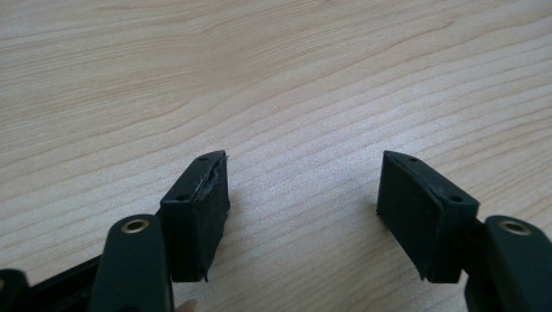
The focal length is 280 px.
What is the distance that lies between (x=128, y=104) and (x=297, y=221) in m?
0.10

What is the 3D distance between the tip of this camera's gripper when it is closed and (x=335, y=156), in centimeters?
1.8

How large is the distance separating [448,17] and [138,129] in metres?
0.18

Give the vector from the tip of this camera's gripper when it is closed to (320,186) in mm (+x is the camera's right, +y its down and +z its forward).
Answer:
(8, 5, -1)

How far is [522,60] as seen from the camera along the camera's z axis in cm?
14.8

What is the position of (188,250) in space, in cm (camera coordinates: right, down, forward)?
(-2.2, 2.3, 6.9)

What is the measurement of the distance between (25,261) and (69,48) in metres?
0.12

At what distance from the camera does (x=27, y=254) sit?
100mm

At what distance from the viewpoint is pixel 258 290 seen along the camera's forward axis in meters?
0.09

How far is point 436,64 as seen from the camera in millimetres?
147

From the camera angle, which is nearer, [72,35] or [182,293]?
[182,293]

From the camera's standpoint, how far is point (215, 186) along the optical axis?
8.0 centimetres

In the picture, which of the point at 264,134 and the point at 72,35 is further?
the point at 72,35

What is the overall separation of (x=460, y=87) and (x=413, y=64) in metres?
0.03

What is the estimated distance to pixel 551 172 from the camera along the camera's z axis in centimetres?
11.5

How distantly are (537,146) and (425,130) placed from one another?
0.05 m

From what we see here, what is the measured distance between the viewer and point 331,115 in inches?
5.15

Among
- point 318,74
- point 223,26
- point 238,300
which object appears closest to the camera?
point 238,300

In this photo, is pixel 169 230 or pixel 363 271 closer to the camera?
pixel 169 230

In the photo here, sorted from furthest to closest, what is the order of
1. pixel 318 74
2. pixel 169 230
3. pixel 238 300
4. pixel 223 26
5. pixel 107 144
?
pixel 223 26, pixel 318 74, pixel 107 144, pixel 238 300, pixel 169 230

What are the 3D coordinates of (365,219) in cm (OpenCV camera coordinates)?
(3.3, 2.4, 10.6)

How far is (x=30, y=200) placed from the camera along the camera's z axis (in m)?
0.11

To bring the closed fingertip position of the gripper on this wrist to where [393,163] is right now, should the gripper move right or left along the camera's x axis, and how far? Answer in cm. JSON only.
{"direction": "right", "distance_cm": 2.6}

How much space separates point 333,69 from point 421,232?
0.321 feet

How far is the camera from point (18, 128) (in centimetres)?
12.8

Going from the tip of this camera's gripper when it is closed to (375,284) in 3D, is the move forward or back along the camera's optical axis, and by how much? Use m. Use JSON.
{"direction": "back", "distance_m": 0.019}

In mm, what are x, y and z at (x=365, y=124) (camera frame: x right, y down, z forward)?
(40, -15, 128)
